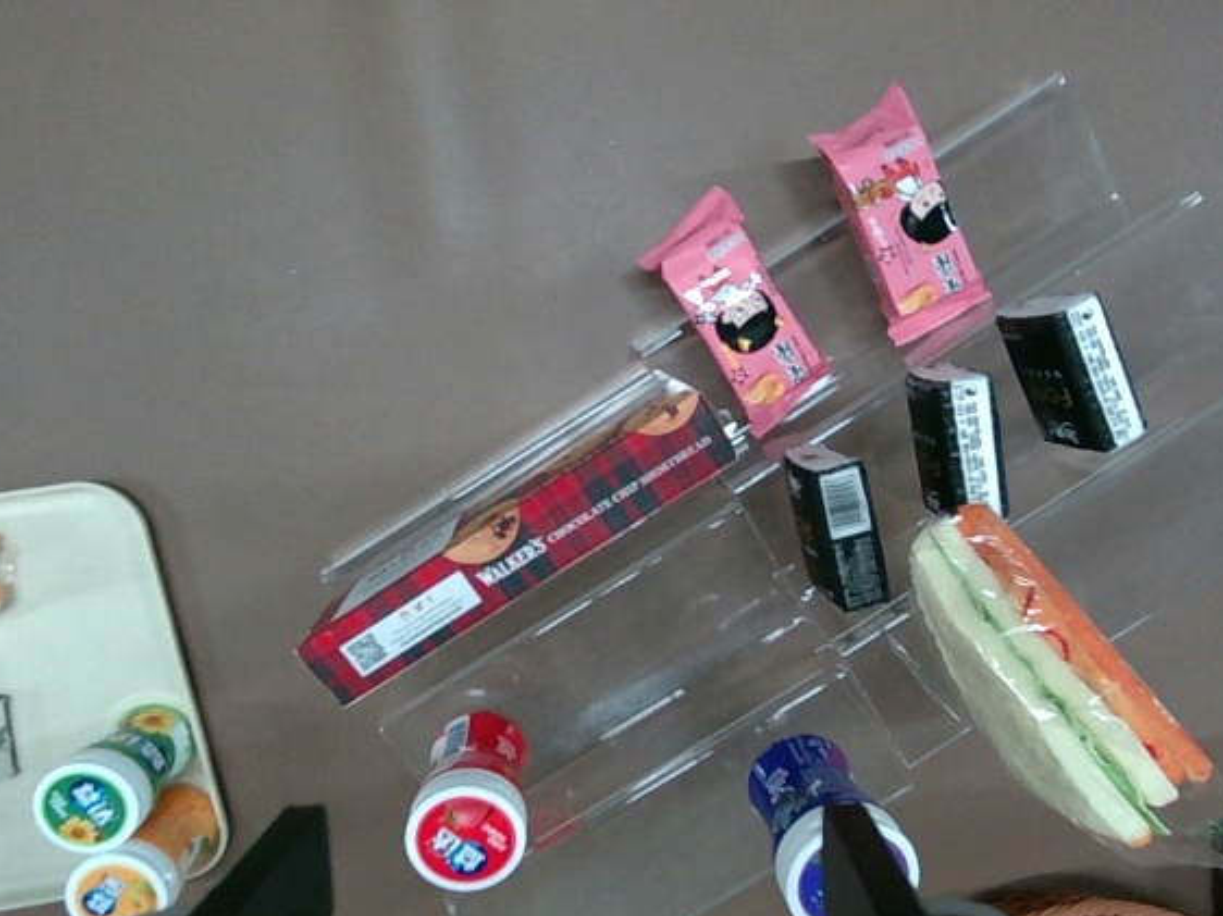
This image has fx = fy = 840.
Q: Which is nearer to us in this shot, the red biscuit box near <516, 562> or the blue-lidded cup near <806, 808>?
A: the blue-lidded cup
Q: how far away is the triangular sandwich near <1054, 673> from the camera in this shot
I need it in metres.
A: approximately 0.340 m
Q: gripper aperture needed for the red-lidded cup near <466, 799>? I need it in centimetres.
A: approximately 5.1 cm
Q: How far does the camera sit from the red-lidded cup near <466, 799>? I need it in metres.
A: approximately 0.375 m
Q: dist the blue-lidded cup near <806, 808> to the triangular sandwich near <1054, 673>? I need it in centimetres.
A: approximately 11.5 cm
